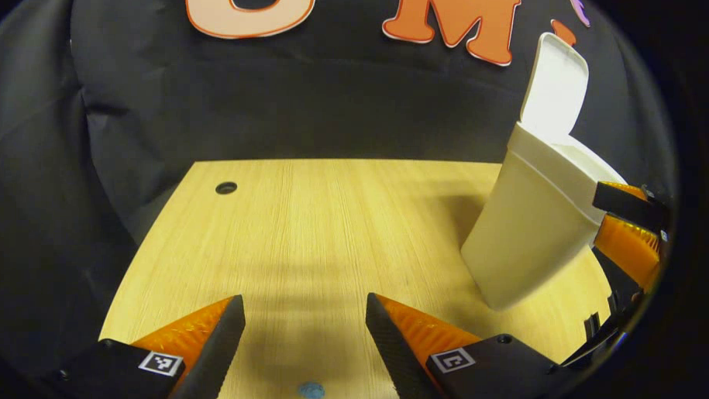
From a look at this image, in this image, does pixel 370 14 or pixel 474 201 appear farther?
pixel 474 201

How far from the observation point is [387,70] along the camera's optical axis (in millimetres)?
475

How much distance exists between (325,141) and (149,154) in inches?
17.06

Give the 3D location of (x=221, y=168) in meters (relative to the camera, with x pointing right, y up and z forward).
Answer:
(-0.331, 0.090, 0.553)

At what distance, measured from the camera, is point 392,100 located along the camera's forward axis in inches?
20.91

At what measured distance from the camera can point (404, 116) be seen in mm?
569

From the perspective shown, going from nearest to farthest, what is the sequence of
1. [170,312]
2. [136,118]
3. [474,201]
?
[170,312] < [136,118] < [474,201]

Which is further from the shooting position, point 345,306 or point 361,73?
point 361,73

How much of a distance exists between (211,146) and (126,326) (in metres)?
0.505

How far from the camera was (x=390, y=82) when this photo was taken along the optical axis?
49.7cm

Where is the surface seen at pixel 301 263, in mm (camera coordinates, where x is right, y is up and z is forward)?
(-80, -115, 374)

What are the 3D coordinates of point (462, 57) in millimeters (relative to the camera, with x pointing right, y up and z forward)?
(281, 372, 465)

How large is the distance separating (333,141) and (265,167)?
18.4cm

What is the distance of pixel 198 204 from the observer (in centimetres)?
44.0

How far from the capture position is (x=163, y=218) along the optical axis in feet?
1.280

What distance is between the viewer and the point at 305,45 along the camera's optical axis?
16.06 inches

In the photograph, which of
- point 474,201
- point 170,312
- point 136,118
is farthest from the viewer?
point 474,201

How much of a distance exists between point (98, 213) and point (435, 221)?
71.5 cm

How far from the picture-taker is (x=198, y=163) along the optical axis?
0.557m

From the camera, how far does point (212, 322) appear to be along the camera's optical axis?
98 millimetres

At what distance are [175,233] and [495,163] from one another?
0.898m

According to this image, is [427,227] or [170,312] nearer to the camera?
[170,312]

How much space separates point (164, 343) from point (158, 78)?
0.592 meters
